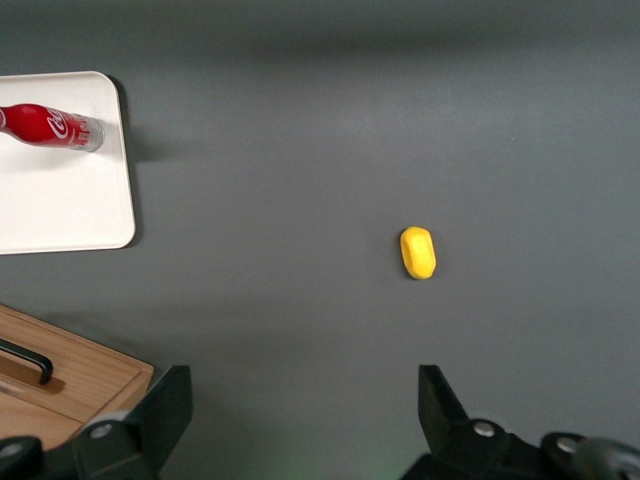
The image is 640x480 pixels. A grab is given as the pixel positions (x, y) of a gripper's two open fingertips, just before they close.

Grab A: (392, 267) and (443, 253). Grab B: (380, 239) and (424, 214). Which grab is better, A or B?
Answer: A

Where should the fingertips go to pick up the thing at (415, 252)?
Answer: [[395, 256], [436, 246]]

